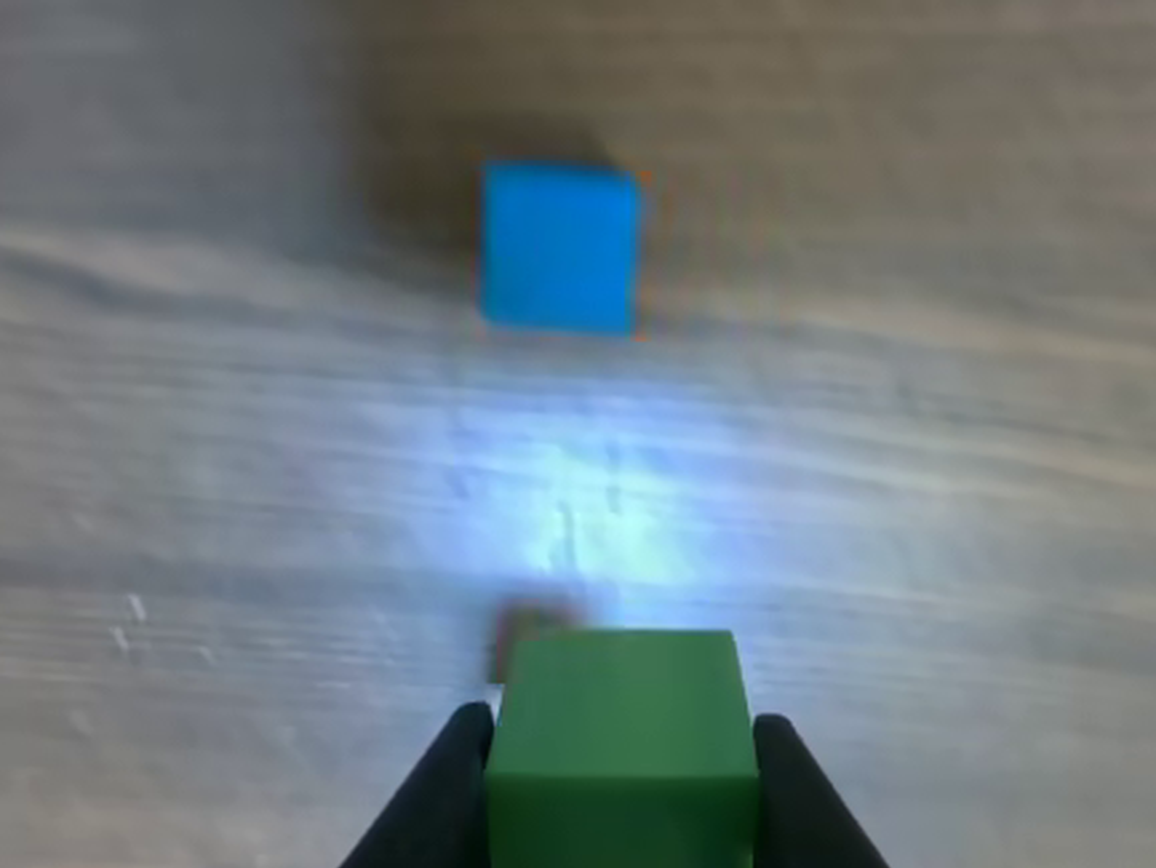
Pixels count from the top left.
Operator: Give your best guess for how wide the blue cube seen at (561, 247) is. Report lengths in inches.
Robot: Approximately 1.1 inches.
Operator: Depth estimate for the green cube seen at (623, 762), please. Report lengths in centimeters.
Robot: Approximately 7.9 centimeters.
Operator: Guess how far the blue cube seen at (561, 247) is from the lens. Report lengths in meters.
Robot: Approximately 0.153 meters.
